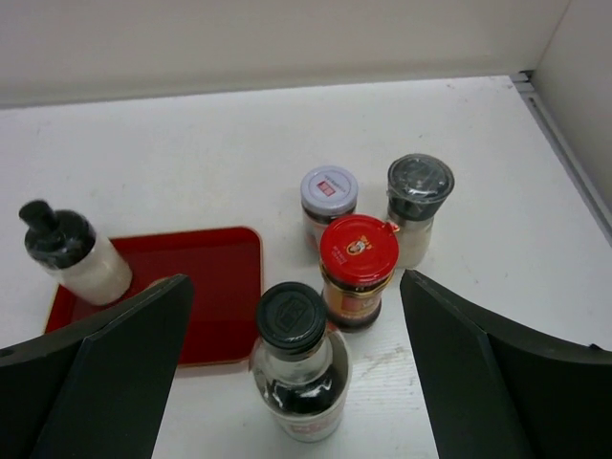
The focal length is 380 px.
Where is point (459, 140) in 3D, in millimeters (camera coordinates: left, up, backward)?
(-230, 140, -566)

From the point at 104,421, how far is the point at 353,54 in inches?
25.77

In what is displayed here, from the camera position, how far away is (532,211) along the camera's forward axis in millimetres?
488

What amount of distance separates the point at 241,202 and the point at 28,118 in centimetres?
43.2

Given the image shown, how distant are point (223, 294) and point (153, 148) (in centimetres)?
28.4

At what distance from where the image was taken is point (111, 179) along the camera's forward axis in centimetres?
54.6

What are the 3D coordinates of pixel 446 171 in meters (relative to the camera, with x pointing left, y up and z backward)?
(-0.132, 0.058, -0.358)

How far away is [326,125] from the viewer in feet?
1.948

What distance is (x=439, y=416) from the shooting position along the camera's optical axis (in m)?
0.107

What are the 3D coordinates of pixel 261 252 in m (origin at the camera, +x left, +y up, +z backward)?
(0.054, -0.024, -0.446)

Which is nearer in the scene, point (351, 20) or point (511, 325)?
point (511, 325)

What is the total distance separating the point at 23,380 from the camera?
6.2 centimetres

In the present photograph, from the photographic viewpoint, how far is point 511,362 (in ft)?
0.223

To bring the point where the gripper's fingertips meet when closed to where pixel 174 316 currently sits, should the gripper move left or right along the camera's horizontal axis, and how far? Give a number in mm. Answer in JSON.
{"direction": "left", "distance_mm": 41}

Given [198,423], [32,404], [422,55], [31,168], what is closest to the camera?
[32,404]

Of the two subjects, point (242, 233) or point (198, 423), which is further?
point (242, 233)

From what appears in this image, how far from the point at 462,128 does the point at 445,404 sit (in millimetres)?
560

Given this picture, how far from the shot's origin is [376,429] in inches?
13.98

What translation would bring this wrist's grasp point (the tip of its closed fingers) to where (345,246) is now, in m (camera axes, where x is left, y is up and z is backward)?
(-0.036, 0.008, -0.162)

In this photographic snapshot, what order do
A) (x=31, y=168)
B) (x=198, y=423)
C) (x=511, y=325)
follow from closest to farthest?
1. (x=511, y=325)
2. (x=198, y=423)
3. (x=31, y=168)

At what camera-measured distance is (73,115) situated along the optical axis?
2.075 ft

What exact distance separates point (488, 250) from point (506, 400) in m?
0.431

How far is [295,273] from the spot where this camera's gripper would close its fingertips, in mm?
304

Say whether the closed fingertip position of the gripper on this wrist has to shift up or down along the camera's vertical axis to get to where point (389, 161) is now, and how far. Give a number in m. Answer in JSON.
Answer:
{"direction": "up", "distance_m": 0.123}

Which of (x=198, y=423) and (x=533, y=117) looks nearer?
(x=198, y=423)

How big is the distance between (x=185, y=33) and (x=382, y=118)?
0.339 m

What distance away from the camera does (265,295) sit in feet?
0.545
